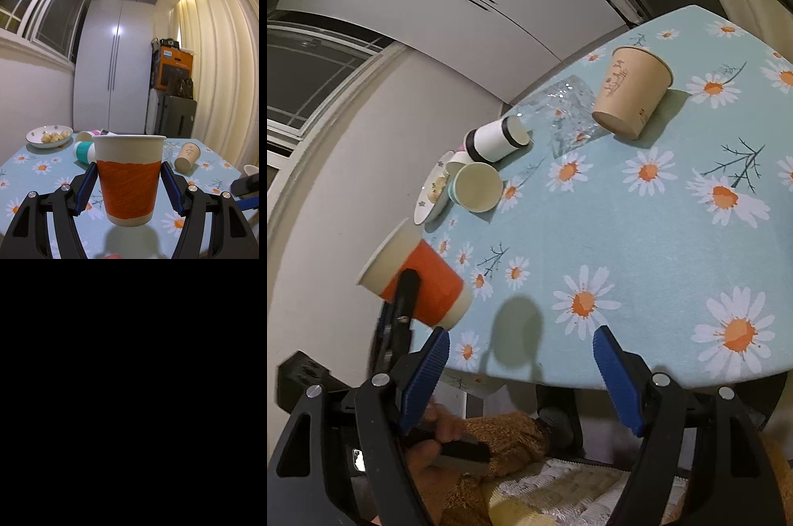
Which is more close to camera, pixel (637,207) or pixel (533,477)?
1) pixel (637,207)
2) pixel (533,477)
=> 1
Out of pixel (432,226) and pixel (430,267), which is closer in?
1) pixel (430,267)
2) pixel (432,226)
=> 1
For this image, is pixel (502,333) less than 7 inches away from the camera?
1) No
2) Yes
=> 1
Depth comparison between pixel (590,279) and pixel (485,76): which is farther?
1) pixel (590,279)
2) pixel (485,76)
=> 2
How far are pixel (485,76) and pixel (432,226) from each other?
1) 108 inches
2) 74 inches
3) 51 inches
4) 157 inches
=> 3
